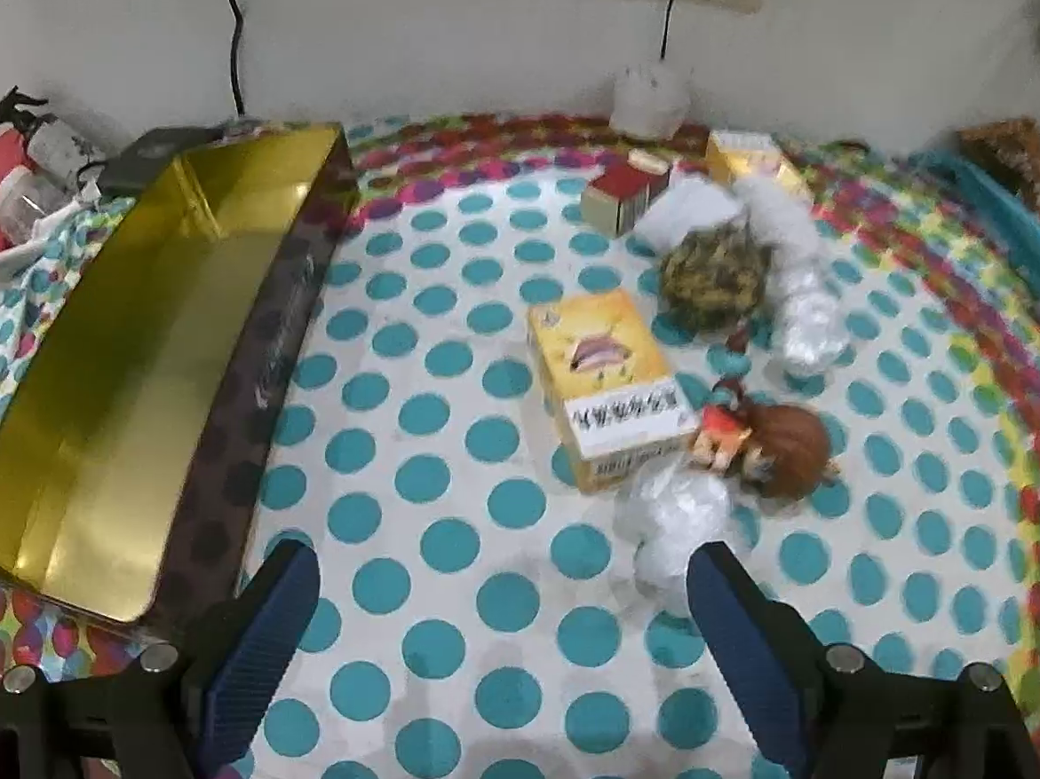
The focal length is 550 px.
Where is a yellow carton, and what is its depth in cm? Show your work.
Position in the image: (608, 384)
Edges: (551, 404), (668, 361)
Span in pixels = sqrt((668 - 551)**2 + (404 - 361)**2) = 125 px
Physical span ~ 5.5 cm
Depth = focal length * physical span / span in pixels = 550 * 5.5 / 125 = 24.2 cm
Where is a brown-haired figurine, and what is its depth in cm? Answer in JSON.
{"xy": [773, 451], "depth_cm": 19.2}
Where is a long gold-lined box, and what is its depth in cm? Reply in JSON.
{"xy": [129, 358], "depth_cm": 29.0}
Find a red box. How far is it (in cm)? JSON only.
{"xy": [622, 198], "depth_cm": 30.6}
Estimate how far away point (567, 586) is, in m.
0.205
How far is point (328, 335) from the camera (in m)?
0.293
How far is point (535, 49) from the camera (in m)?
0.391
